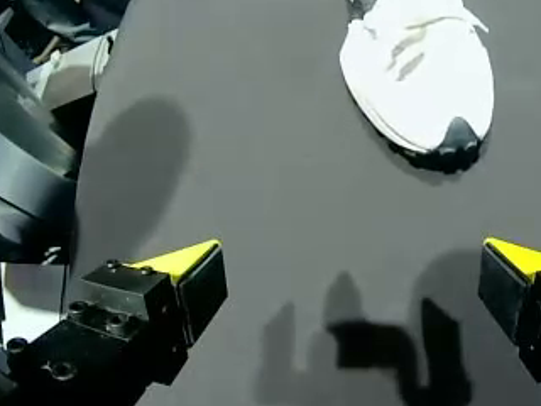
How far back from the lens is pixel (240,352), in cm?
24.6 centimeters
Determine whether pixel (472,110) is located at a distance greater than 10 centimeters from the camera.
yep
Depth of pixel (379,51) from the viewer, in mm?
223 millimeters
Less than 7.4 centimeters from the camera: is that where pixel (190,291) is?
nope
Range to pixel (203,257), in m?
0.114 meters
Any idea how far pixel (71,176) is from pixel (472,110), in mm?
739 millimeters
